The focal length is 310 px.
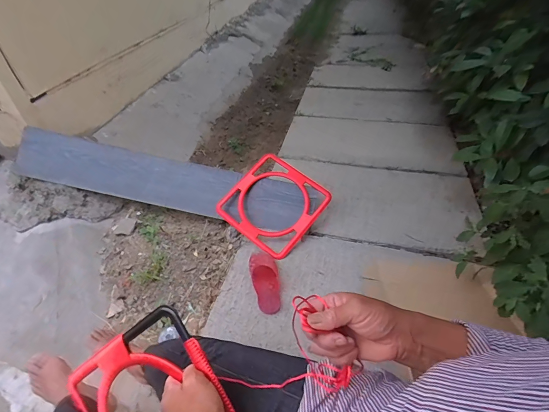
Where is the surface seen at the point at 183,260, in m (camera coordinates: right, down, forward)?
(-0.320, 0.193, 1.101)

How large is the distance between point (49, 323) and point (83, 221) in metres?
0.377

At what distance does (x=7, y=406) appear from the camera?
0.893 m

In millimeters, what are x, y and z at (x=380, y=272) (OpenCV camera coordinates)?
(345, 216, 1020)

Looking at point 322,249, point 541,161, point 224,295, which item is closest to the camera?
point 541,161

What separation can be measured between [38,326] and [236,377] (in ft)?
3.026

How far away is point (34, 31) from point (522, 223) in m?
1.753

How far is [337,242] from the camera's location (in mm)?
1133

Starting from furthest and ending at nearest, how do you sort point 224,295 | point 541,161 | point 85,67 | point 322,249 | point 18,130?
point 85,67 > point 18,130 > point 322,249 > point 224,295 > point 541,161

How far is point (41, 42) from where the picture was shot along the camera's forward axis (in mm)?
1267

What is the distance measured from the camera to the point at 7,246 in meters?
1.166

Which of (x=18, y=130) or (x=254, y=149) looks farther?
(x=254, y=149)

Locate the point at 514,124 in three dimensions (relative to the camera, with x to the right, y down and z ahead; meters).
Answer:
(0.594, -0.202, 0.775)

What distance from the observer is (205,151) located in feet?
5.484

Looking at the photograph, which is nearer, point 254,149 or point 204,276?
point 204,276

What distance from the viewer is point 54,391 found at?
0.652 metres

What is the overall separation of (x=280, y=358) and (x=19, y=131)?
1392mm

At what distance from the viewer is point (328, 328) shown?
1.172 feet

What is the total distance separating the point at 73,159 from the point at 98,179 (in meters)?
0.120

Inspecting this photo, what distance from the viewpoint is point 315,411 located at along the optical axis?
1.308 feet

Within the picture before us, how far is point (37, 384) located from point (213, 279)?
0.519 metres

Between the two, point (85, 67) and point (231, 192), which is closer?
point (231, 192)

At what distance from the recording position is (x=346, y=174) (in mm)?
1369
